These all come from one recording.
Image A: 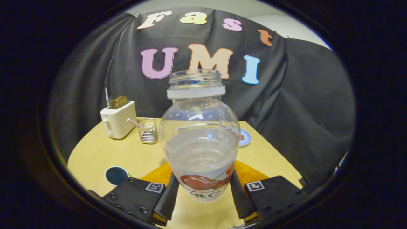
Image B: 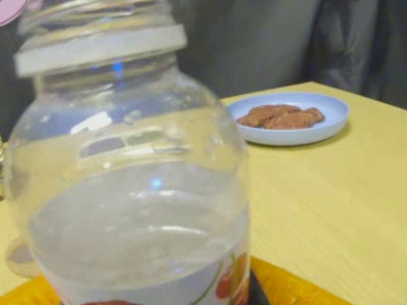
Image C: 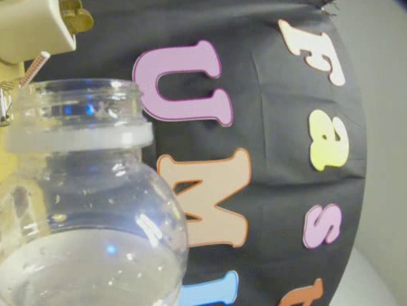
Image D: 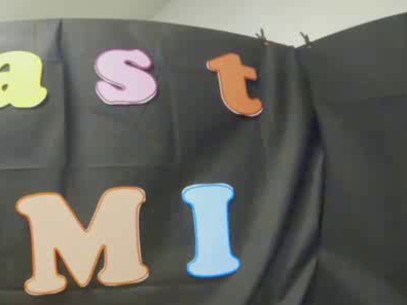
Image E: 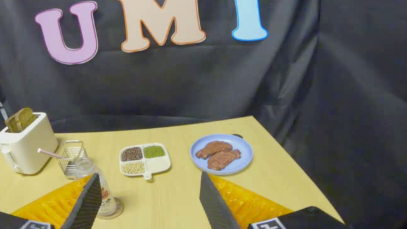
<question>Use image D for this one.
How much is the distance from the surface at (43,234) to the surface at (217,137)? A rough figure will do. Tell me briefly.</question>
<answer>Best guess: 61 cm.</answer>
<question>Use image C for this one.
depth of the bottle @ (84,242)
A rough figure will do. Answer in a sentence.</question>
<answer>I'd estimate 6 cm.</answer>
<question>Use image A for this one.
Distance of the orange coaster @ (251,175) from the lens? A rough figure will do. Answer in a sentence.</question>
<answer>It's 9 cm away.</answer>
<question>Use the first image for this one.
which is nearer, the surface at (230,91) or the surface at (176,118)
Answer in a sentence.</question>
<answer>The surface at (176,118) is nearer.</answer>
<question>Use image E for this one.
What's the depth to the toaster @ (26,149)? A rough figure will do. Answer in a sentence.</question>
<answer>I'd say 45 cm.</answer>
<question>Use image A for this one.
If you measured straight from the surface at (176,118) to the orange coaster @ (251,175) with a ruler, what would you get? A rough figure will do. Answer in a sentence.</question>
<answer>It's about 10 cm.</answer>
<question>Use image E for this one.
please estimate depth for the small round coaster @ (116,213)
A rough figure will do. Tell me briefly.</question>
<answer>Close to 41 cm.</answer>
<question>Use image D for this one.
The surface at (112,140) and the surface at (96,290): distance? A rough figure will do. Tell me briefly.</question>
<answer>Estimated: 48 cm.</answer>
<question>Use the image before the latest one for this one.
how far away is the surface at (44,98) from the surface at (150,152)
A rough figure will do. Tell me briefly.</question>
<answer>About 36 cm apart.</answer>
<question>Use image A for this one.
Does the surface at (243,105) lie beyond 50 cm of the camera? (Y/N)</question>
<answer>Y</answer>
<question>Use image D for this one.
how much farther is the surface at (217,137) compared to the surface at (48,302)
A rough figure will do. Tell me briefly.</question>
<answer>Roughly 32 cm farther from the camera.</answer>
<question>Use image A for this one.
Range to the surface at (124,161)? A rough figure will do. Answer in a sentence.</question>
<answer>I'd estimate 28 cm.</answer>
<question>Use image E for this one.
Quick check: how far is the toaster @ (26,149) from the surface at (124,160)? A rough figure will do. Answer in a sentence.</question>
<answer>That's roughly 32 cm.</answer>
